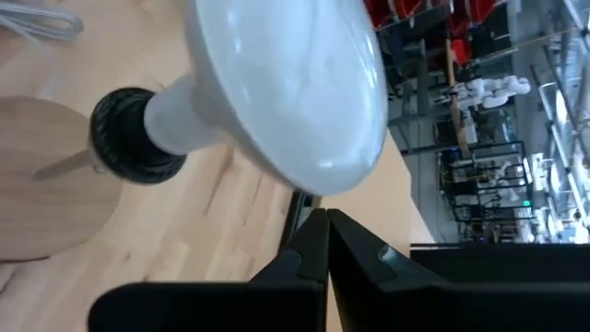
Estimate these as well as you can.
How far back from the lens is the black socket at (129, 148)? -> around 15.2 centimeters
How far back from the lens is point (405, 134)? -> around 358.0 centimeters
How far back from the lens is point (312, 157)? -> around 9.4 centimeters
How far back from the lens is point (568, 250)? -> around 100.7 centimeters
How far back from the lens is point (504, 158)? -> around 481.0 centimeters
